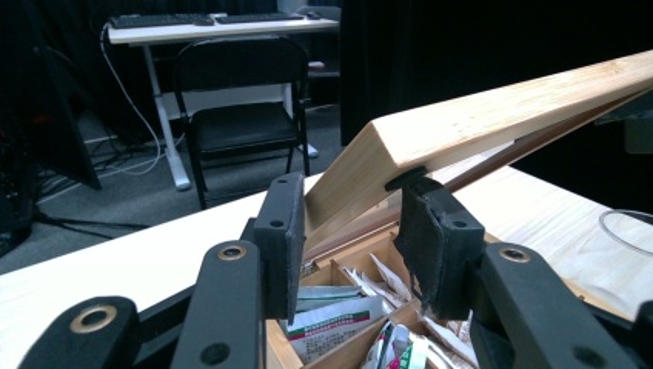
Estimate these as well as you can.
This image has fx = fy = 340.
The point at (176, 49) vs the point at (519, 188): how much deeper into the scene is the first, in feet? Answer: 3.7ft
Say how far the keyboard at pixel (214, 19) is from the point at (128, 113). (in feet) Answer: 2.5ft
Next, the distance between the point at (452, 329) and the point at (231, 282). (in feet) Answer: 0.7ft
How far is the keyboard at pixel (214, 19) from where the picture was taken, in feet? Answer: 5.3ft
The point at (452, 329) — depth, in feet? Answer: 0.8ft
